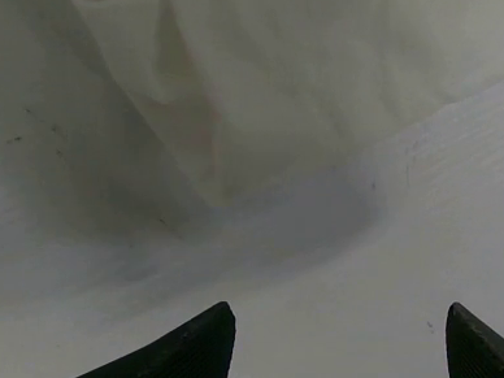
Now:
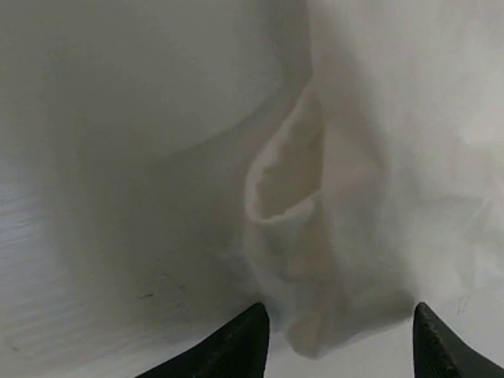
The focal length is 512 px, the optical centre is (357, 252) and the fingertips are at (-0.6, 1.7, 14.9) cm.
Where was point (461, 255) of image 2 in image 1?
[375, 69]
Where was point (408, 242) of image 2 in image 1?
[299, 48]
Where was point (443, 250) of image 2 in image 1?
[349, 61]
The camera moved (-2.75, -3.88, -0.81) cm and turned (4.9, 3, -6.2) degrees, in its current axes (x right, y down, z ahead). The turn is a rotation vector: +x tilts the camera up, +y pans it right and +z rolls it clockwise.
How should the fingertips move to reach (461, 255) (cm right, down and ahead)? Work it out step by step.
Match in image 1: (375, 69)
Lens distortion: small
Without the rotation = (375, 69) rotated by (-4.9, -3, 6.2) degrees = (365, 119)
Disparity in y = 119 - 255 = -136 px
Pixels from centre = 119 - 252 = -133 px
Depth = (focal length * move down - pixels from centre * move ahead) / disparity = (512 * (-3.88) - (-133) * (-0.81)) / (-136) = (-1986.56 - 107.73) / (-136) = -2094.29 / (-136) = 15.4 cm
Right of the camera = (x - centre x) * depth / focal length = (461 - 357) * 15.4 / 512 = 3.1 cm
Down from the camera = (y - centre y) * depth / focal length = (255 - 252) * 15.4 / 512 = 0.1 cm
Offset = (right, down, depth) - fingertips = (3.1, 0.1, 15.4) - (-0.6, 1.7, 14.9) = (3.7, -1.6, 0.5) cm
Between the fingers? no
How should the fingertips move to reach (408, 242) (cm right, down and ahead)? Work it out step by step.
Match in image 1: (299, 48)
Lens distortion: small
Without the rotation = (299, 48) rotated by (-4.9, -3, 6.2) degrees = (293, 90)
Disparity in y = 90 - 242 = -152 px
Pixels from centre = 90 - 252 = -162 px
Depth = (focal length * move down - pixels from centre * move ahead) / disparity = (512 * (-3.88) - (-162) * (-0.81)) / (-152) = (-1986.56 - 131.22) / (-152) = -2117.78 / (-152) = 13.9 cm
Right of the camera = (x - centre x) * depth / focal length = (408 - 357) * 13.9 / 512 = 1.4 cm
Down from the camera = (y - centre y) * depth / focal length = (242 - 252) * 13.9 / 512 = -0.3 cm
Offset = (right, down, depth) - fingertips = (1.4, -0.3, 13.9) - (-0.6, 1.7, 14.9) = (2.0, -2.0, -1.0) cm
Between the fingers? no
